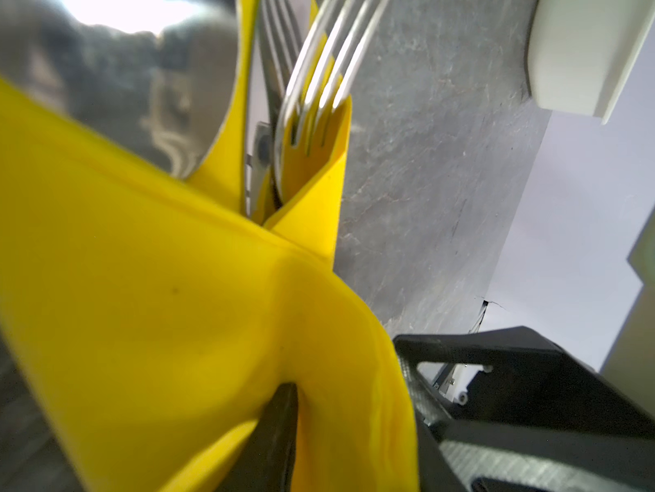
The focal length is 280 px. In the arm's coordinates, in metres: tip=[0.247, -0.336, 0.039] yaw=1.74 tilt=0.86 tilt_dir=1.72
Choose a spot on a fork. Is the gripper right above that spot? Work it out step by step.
Fork: at (298, 105)
Going straight down, the gripper lands at: (286, 363)
Error right in the picture ≈ 0.010 m
Error up in the picture ≈ 0.084 m
Picture right, in the arm's axes = (cos(yaw), sin(yaw)) = (cos(1.74), sin(1.74)) = (-0.168, 0.986)
Picture up, in the arm's axes = (-sin(yaw), cos(yaw)) = (-0.986, -0.168)
Move = error right × picture right + error up × picture up = 0.010 × (-0.168, 0.986) + 0.084 × (-0.986, -0.168) = (-0.085, -0.004) m
Goal = tip + move = (0.247, -0.336) + (-0.085, -0.004) = (0.162, -0.340) m
Length of the move = √((-0.085)² + (-0.004)²) = 0.085 m
Lined up (within 0.02 m)? 0.085 ≥ 0.02, so no
